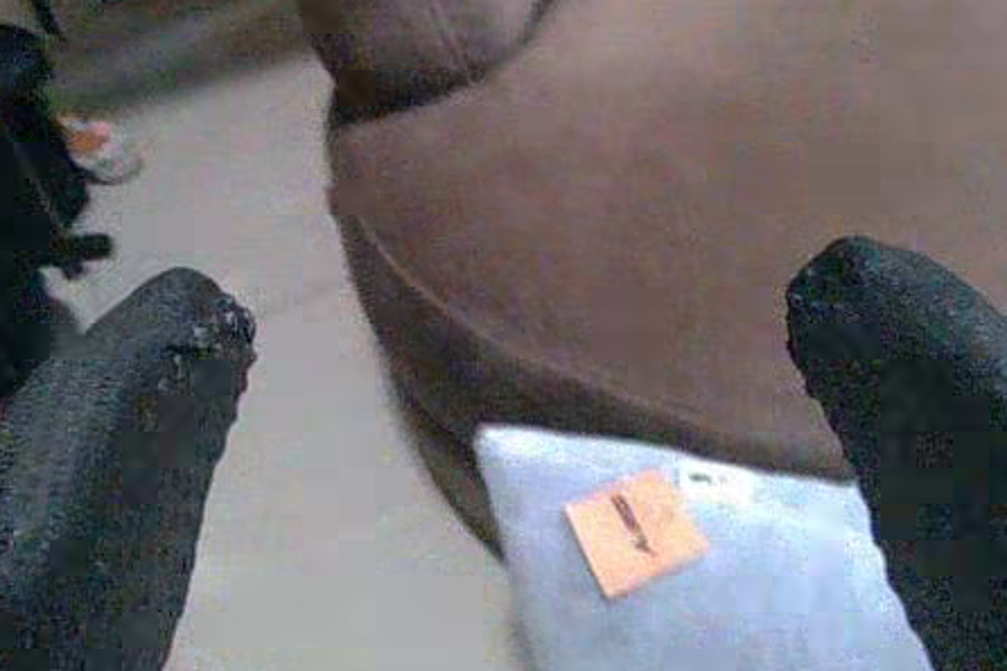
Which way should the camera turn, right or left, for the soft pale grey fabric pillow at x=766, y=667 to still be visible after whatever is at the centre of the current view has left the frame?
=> right
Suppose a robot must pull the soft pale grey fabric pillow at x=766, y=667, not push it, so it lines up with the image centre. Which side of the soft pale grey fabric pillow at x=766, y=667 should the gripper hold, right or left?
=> left
